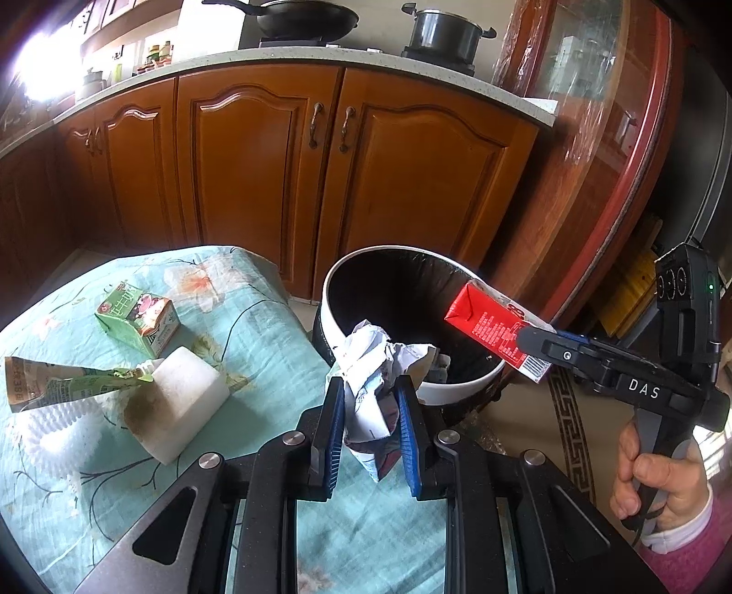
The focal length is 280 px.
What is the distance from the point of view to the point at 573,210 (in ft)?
1.707

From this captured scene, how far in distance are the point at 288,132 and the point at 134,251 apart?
0.872m

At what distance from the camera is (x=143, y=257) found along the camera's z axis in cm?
29.9

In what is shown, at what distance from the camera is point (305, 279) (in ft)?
2.930

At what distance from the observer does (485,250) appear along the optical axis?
75.2 cm

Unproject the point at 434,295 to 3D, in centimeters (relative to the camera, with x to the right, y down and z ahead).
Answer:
(8.3, -2.0, 37.3)

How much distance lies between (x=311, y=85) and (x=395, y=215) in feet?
1.283

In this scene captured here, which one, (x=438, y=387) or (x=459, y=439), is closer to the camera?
(x=459, y=439)

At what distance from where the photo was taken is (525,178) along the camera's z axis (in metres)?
0.713

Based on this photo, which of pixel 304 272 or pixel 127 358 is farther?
pixel 304 272

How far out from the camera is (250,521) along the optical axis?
0.148 feet

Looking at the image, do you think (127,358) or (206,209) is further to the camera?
(206,209)

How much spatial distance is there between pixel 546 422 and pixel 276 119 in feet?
4.158

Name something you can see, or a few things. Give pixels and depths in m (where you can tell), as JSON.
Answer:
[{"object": "white foam block", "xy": [182, 402], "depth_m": 0.154}, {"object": "flattened green pouch", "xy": [60, 384]}, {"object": "floral cloth", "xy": [256, 329], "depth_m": 0.244}, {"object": "green milk carton", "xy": [137, 317], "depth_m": 0.194}, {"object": "white trash bin", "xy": [347, 270], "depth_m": 0.314}, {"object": "wok", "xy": [306, 18]}]

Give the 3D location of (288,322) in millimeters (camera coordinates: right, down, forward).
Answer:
(-79, 12, 267)

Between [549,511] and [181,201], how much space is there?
1.011 meters

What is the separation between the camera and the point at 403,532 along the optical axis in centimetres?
14.5

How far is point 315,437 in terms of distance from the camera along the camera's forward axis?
0.079m
